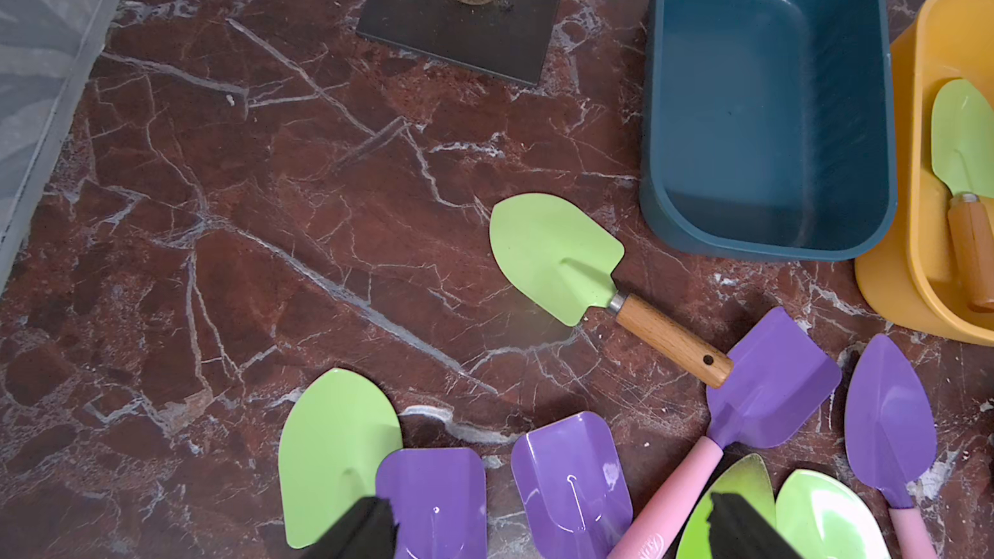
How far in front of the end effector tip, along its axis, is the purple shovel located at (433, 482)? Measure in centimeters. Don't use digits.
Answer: Twelve centimetres
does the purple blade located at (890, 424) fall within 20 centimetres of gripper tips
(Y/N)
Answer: N
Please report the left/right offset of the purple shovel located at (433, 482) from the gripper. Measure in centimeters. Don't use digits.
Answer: Left: seven centimetres
